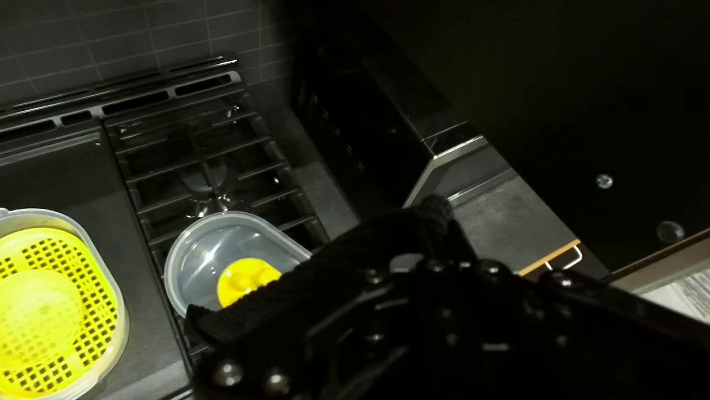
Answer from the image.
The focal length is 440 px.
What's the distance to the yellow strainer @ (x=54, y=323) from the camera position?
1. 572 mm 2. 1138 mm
1
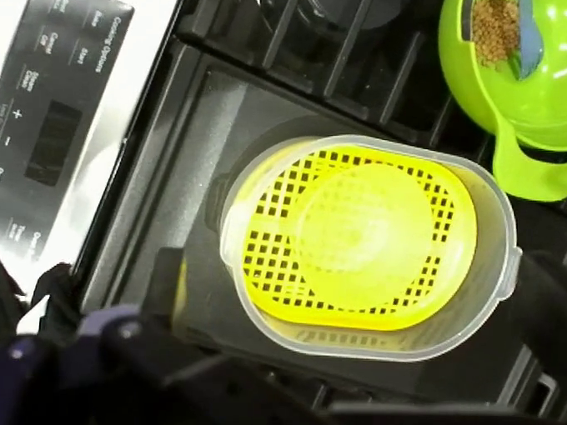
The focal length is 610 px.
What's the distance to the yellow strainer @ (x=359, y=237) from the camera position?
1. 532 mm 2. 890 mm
1
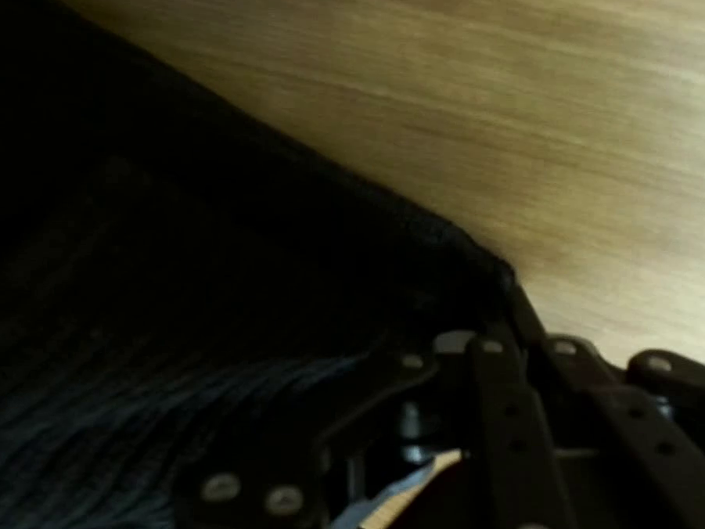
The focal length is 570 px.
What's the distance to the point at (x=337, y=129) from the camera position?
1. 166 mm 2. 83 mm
1
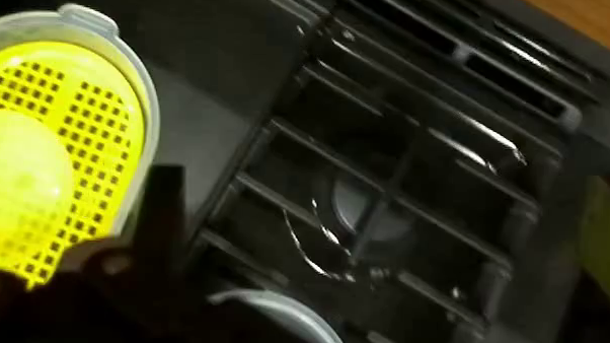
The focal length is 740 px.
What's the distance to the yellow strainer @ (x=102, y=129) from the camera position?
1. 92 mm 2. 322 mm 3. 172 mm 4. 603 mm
4
